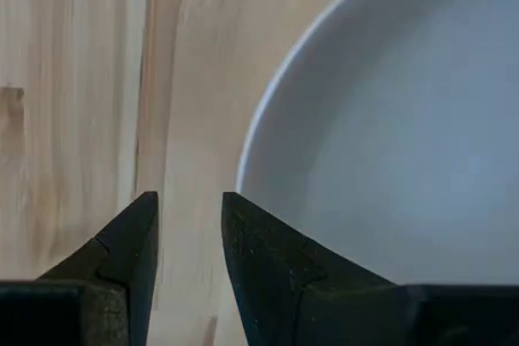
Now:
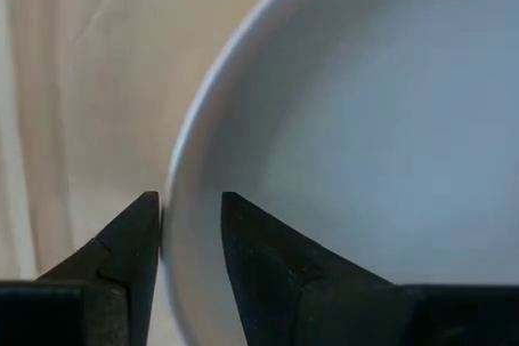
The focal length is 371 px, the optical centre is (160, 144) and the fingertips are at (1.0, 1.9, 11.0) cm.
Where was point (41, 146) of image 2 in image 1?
[154, 94]
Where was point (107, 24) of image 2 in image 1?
out of view
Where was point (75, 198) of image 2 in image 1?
[173, 145]
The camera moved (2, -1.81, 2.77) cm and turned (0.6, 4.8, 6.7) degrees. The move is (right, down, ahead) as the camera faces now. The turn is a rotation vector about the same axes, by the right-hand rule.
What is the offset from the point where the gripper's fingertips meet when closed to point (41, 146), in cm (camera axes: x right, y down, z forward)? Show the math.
In image 1: (154, 94)
Lens distortion: small
Without the rotation = (154, 94) rotated by (-0.6, -4.8, -6.7) degrees = (117, 101)
Parallax in x = 117 - 41 = 76 px
Pixels from centre = 117 - 160 = -43 px
Depth = (focal length × move right - pixels from centre × move ahead) / parallax = (371 × 2 - (-43) × 2.77) / 76 = (742 - (-119.11)) / 76 = 861.11 / 76 = 11.3 cm
Right of the camera = (x - centre x) × depth / focal length = (41 - 160) × 11.3 / 371 = -3.6 cm
Down from the camera = (y - centre y) × depth / focal length = (146 - 144) × 11.3 / 371 = 0.1 cm
From the fingertips = (right, down, depth) - fingertips = (-3.6, 0.1, 11.3) - (1.0, 1.9, 11.0) = (-4.6, -1.8, 0.3) cm
Between the fingers? maybe
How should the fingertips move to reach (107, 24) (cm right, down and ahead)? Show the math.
In image 1: out of view, so can't triangulate
Depth ≈ 10.5 cm
Right of the camera = (x - centre x) × depth / focal length = (107 - 160) × 10.5 / 371 = -1.5 cm
Down from the camera = (y - centre y) × depth / focal length = (24 - 144) × 10.5 / 371 = -3.4 cm
From the fingertips = (right, down, depth) - fingertips = (-1.5, -3.4, 10.5) - (1.0, 1.9, 11.0) = (-2.5, -5.3, -0.5) cm
Between the fingers? no
